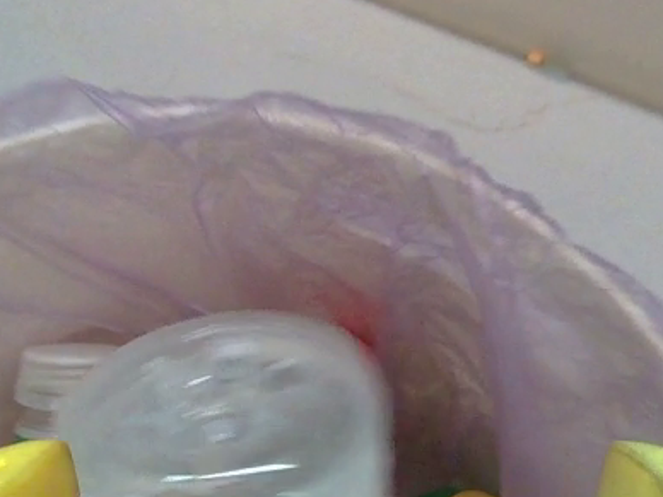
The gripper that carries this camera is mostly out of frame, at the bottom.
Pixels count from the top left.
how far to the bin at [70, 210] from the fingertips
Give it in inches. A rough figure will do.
5 inches
